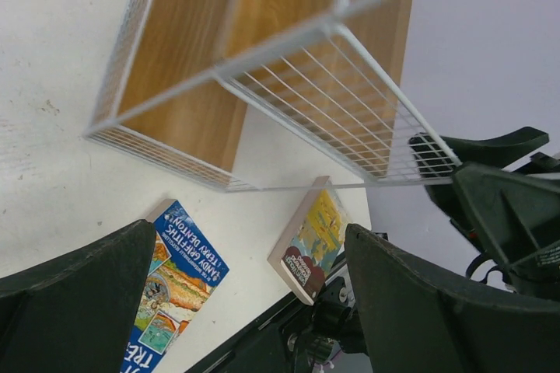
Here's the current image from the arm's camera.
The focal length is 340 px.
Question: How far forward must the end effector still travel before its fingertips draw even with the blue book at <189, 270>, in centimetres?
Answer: 10.4

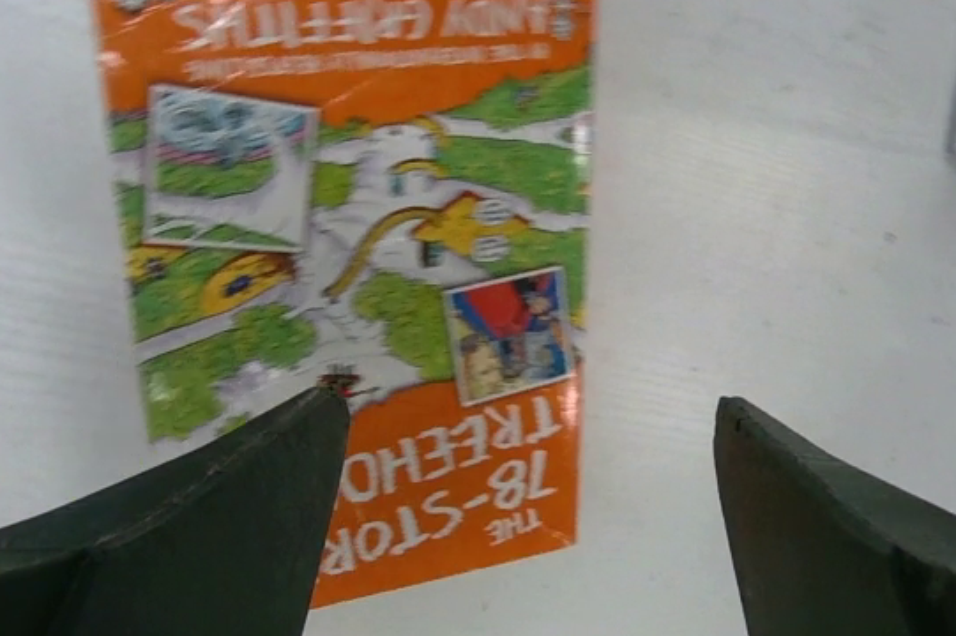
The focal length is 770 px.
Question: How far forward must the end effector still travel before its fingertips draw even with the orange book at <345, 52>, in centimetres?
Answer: 9.7

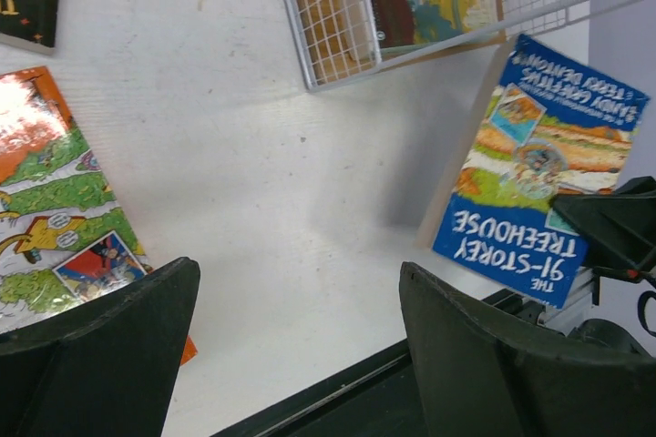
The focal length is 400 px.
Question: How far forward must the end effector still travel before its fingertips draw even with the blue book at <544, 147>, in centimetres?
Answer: 17.3

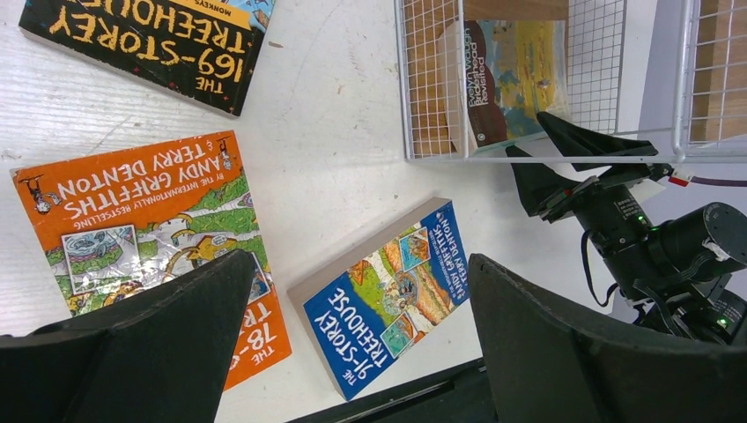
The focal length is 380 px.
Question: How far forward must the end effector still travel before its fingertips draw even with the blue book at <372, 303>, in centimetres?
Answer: 9.0

